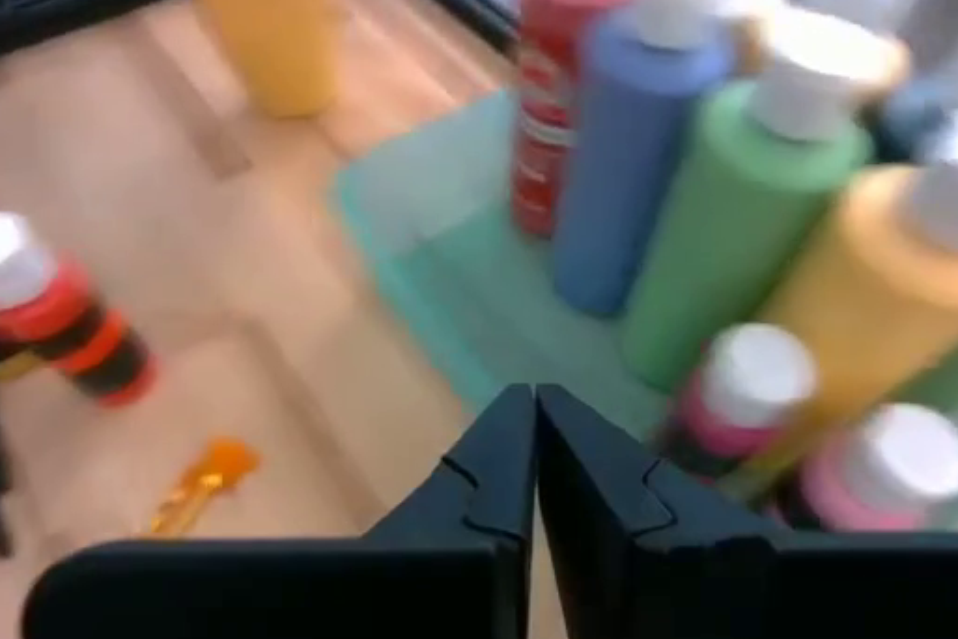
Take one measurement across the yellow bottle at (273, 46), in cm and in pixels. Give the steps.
Physical size ≈ 6.0 cm
Edge pixels: (224, 50), (332, 42)
Apparent size = √((332 − 224)² + (50 − 42)²) = 108 px
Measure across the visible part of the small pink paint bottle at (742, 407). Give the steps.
Physical size ≈ 2.9 cm
Edge pixels: (698, 369), (773, 434)
Apparent size = √((773 − 698)² + (434 − 369)²) = 99 px
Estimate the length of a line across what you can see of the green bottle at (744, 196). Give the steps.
Physical size ≈ 4.2 cm
Edge pixels: (693, 158), (802, 240)
Apparent size = √((802 − 693)² + (240 − 158)²) = 136 px
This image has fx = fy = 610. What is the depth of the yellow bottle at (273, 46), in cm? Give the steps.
Depth = focal length × physical size / apparent size = 610 × 6.0 / 108 = 33.9 cm
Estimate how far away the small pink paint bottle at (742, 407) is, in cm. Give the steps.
Depth = focal length × physical size / apparent size = 610 × 2.9 / 99 = 17.9 cm
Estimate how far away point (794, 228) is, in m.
0.180
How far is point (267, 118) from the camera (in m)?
0.375
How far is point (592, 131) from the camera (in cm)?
21.5
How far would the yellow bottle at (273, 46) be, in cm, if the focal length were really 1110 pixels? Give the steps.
Depth = focal length × physical size / apparent size = 1110 × 6.0 / 108 = 61.7 cm
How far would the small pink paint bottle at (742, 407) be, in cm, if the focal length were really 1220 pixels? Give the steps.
Depth = focal length × physical size / apparent size = 1220 × 2.9 / 99 = 35.7 cm
